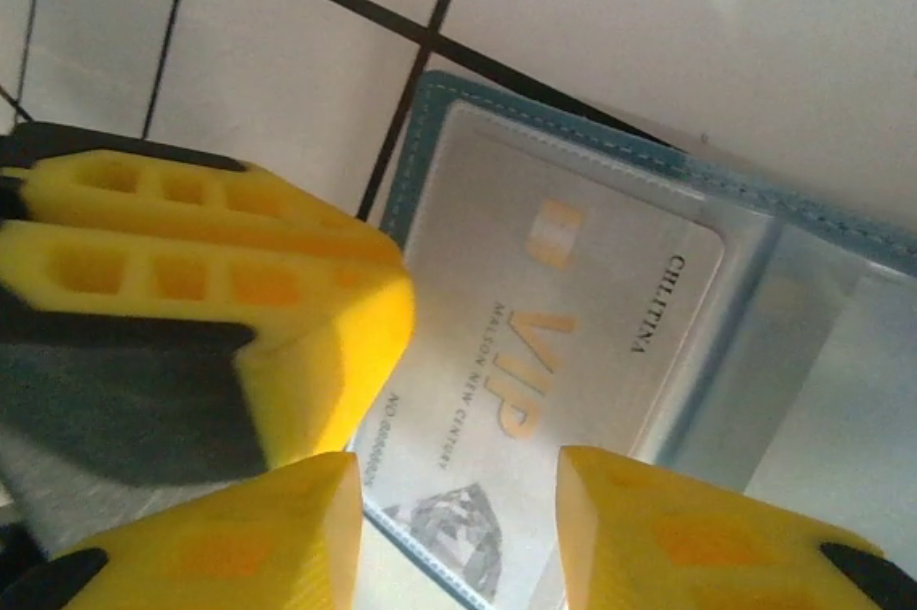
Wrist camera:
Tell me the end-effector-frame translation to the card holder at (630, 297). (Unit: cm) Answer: right by 2.9 cm, then up by 1.7 cm, then forward by 2.4 cm
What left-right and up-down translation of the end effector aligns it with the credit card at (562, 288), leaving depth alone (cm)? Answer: right by 1.9 cm, then up by 1.5 cm
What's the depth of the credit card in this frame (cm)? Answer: about 11.4 cm
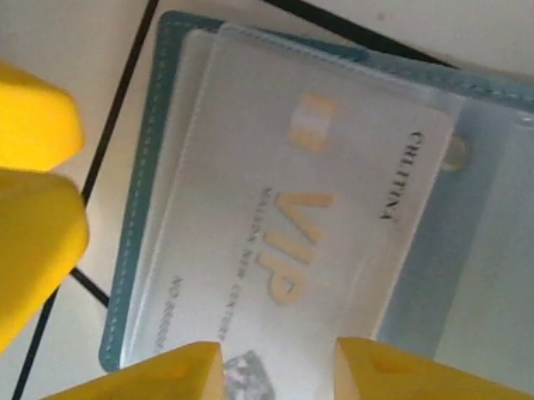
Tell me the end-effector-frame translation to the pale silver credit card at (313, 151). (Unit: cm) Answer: right by 0.8 cm, then up by 2.2 cm, then forward by 3.9 cm
